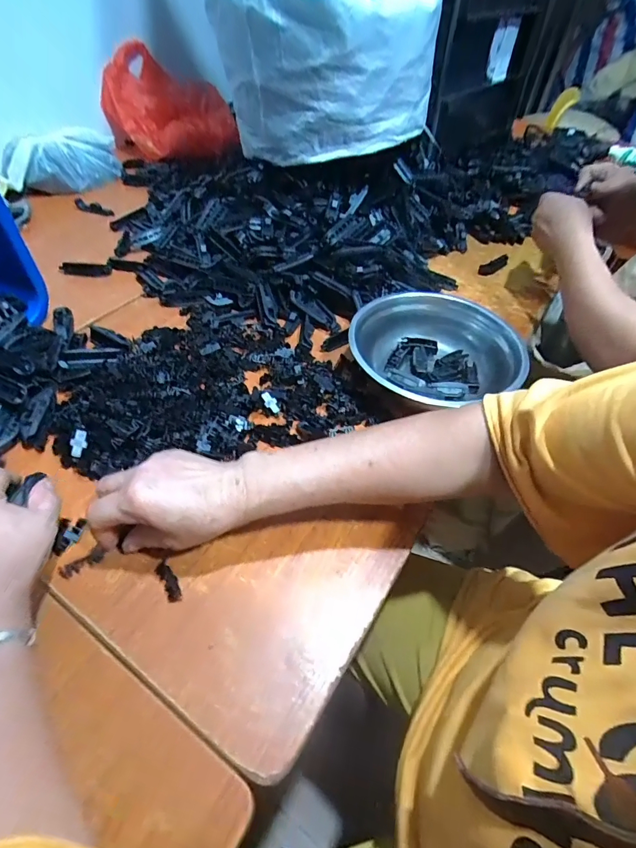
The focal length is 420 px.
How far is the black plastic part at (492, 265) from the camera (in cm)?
72.5
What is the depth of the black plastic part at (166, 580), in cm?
35.3
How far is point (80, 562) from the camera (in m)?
0.361
